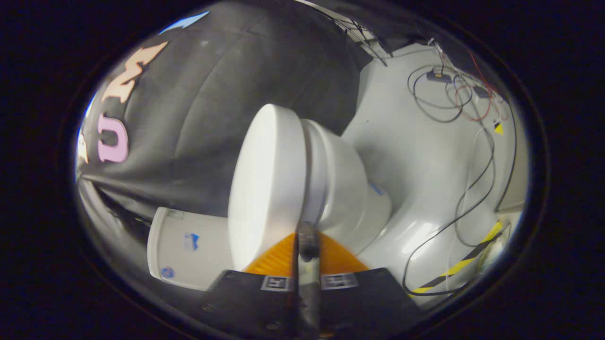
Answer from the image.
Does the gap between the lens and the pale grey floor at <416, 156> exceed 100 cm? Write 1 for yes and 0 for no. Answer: 0
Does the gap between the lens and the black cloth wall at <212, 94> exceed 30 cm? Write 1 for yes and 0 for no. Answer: 1
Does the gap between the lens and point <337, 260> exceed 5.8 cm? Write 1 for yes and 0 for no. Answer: 1
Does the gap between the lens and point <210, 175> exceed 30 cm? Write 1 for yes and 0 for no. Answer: 1
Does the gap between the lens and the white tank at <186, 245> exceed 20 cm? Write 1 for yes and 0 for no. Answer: 1
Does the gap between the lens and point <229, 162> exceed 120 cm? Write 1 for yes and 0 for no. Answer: 0
